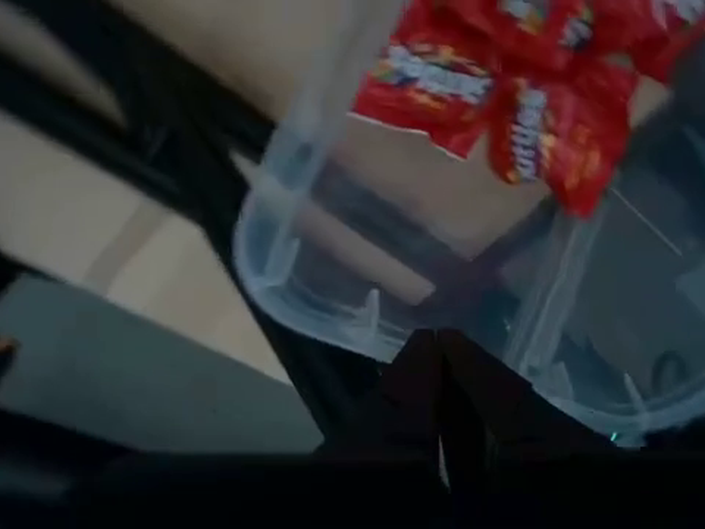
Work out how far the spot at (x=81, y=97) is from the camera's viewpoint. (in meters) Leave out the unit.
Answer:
0.250
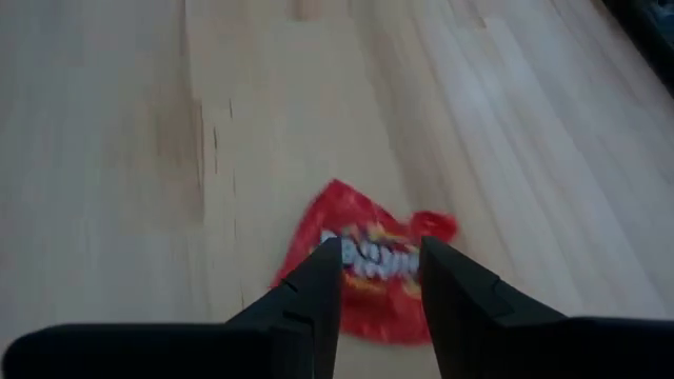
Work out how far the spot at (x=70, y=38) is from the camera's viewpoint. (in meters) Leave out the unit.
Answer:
0.194
